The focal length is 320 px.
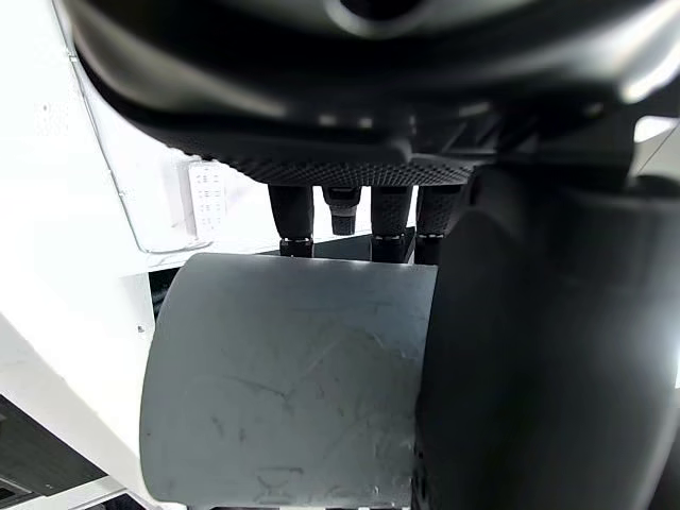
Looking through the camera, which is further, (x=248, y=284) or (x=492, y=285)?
(x=248, y=284)

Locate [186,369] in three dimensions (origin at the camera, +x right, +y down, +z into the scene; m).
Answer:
(-0.041, 0.024, 0.077)

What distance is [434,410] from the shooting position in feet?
0.207

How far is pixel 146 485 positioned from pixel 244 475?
26 millimetres

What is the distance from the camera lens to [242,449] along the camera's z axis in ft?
0.239

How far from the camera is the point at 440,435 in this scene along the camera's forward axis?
2.38 inches

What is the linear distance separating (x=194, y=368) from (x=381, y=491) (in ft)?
0.172

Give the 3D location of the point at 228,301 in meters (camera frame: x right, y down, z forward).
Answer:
(-0.033, 0.008, 0.084)

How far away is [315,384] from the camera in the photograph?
7.5cm

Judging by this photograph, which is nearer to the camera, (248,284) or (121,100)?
(121,100)

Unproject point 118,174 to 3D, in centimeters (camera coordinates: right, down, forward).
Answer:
(-40.8, -16.6, 54.9)

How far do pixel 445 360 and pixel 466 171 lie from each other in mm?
37

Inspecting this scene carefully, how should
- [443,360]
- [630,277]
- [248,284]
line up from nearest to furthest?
[630,277] → [443,360] → [248,284]

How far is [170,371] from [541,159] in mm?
89

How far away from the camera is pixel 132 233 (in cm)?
56.0

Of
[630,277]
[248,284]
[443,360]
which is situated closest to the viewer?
[630,277]

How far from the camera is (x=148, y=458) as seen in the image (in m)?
0.074

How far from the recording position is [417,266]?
0.303 ft

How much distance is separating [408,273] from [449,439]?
0.044 metres

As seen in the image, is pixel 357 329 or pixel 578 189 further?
pixel 357 329

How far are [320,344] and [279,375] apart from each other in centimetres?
1.2

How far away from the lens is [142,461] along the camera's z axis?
75 mm

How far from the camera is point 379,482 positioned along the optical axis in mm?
72
